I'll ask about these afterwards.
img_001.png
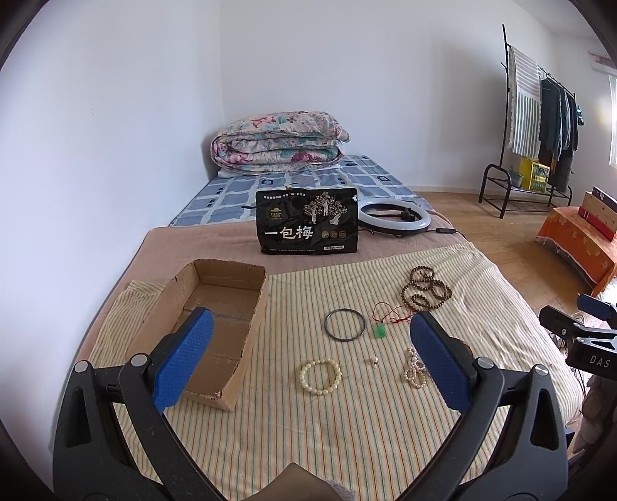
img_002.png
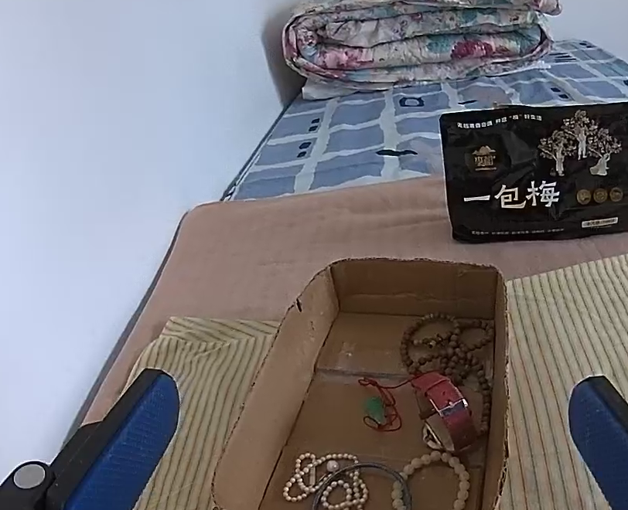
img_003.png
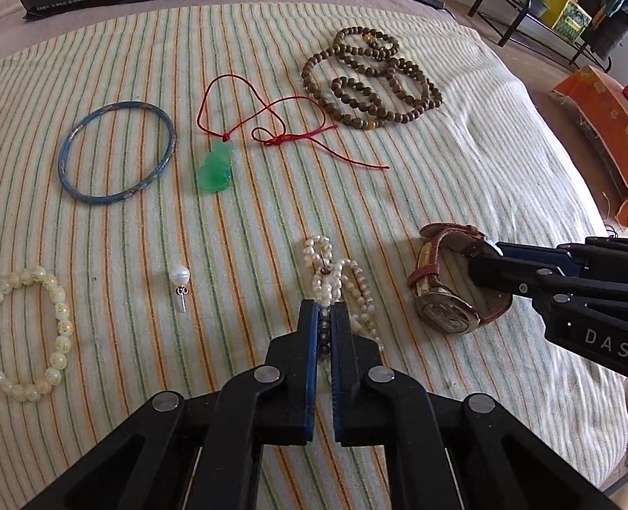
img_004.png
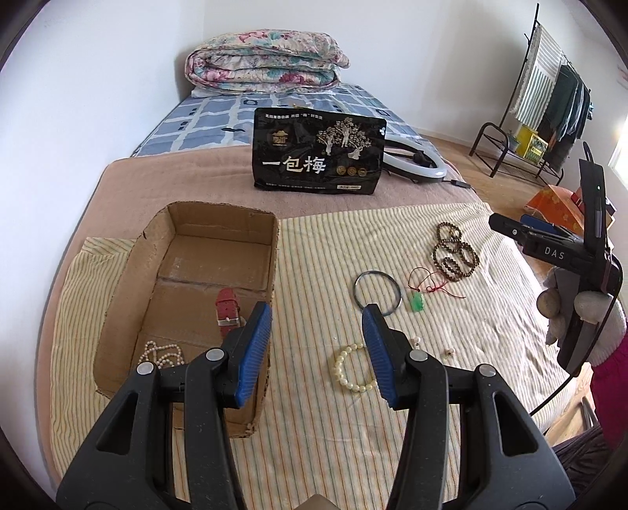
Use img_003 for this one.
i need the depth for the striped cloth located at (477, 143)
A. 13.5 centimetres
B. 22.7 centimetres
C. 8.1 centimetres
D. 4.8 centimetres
B.
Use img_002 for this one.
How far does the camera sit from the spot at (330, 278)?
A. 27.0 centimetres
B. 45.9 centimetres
B.
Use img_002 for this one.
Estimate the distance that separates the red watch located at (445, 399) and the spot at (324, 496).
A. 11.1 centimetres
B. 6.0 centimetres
A.
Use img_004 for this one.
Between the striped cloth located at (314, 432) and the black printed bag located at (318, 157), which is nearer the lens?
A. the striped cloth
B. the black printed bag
A.
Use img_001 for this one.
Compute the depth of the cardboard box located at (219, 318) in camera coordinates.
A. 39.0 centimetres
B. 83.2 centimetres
A.
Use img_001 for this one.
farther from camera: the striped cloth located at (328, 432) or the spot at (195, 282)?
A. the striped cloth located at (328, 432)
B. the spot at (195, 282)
B.
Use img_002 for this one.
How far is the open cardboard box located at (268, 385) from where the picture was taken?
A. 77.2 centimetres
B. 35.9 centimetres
B.
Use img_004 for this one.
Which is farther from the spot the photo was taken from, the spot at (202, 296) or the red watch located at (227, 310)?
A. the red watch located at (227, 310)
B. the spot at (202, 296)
B.
